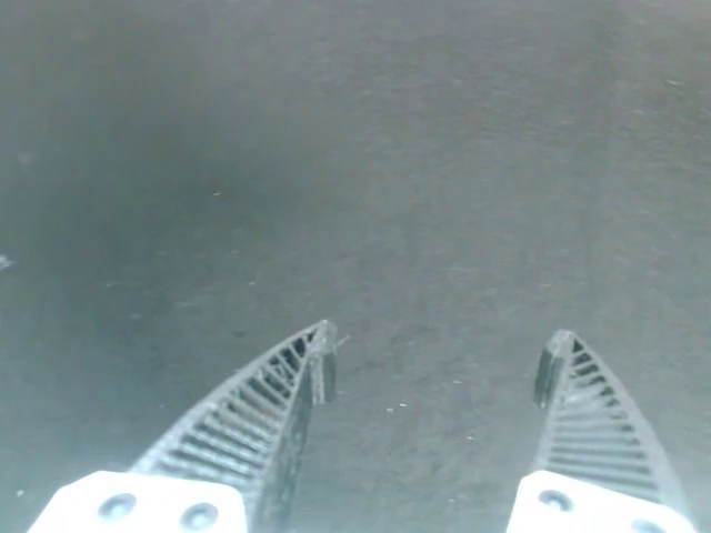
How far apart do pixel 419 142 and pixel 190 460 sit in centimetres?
22.2

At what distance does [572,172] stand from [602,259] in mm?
48

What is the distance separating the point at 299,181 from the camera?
27.7 cm

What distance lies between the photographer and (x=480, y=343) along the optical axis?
0.842 feet

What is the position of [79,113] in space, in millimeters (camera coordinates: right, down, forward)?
(-156, -83, 287)

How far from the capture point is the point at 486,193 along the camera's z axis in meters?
0.267

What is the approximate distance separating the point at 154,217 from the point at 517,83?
0.694 feet

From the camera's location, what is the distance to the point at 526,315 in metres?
0.257

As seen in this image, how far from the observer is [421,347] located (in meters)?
0.259

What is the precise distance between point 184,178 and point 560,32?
223 millimetres

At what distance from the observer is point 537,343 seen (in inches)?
10.02

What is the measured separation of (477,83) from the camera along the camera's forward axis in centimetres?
27.6

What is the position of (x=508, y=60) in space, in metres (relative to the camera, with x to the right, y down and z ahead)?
(0.085, -0.109, 0.277)

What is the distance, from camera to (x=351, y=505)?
249 mm

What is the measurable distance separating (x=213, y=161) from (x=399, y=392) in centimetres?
16.1

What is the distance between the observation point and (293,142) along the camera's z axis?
28.0 centimetres

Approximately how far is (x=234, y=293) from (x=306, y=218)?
0.056 m

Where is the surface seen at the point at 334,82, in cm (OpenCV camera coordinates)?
(-1.0, -10.0, 28.4)
